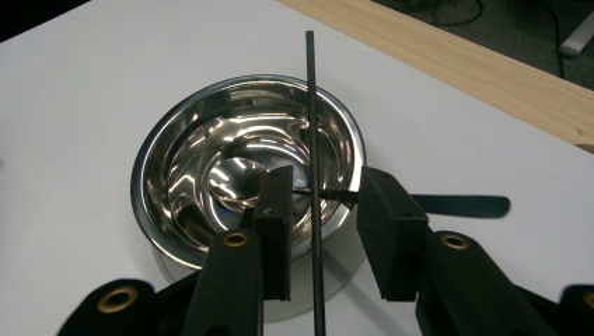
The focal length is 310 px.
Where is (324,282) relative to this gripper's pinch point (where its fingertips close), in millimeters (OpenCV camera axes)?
(8, 63, 72)

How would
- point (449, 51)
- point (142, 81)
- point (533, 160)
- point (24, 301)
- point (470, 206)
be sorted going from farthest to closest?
point (449, 51)
point (142, 81)
point (533, 160)
point (24, 301)
point (470, 206)

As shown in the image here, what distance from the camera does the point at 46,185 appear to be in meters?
0.24

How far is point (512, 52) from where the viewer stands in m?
1.32

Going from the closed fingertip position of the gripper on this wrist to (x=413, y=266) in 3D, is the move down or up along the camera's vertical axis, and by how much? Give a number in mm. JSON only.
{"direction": "down", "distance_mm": 17}

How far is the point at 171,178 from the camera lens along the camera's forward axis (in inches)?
7.73

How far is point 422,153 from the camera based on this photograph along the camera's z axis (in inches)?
9.17

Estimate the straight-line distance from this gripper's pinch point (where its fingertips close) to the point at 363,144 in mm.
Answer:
75

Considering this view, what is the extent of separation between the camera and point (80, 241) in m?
0.21

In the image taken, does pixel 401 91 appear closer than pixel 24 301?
No

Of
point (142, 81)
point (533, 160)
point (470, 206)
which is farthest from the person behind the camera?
point (142, 81)

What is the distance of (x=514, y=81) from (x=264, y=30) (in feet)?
0.85

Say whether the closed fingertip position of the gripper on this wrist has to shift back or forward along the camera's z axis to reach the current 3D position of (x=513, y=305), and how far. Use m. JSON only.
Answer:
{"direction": "back", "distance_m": 0.061}

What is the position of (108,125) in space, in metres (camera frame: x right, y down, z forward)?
(-0.169, -0.038, 0.272)

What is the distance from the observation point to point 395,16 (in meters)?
0.36

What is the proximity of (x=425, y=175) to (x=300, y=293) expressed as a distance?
122 mm

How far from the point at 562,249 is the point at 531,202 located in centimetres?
3.3

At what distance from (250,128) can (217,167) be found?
0.122ft

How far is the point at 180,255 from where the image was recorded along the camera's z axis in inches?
5.97

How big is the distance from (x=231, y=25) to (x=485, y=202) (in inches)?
12.47

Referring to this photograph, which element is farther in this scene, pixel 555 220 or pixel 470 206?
pixel 555 220

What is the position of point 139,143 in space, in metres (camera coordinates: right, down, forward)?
(-0.134, -0.021, 0.258)

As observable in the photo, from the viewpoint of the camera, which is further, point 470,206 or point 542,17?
point 542,17

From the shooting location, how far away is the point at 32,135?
0.27 metres

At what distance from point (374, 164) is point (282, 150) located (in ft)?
0.23

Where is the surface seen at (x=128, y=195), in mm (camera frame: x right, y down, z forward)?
(-129, 21, 232)

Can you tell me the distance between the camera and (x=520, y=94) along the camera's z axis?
286mm
